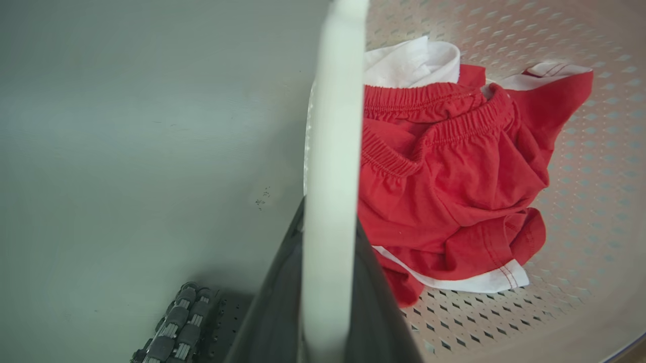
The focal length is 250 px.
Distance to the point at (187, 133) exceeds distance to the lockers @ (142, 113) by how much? The camera can't see the lockers from here.
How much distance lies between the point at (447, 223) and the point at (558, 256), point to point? 13.3 cm.
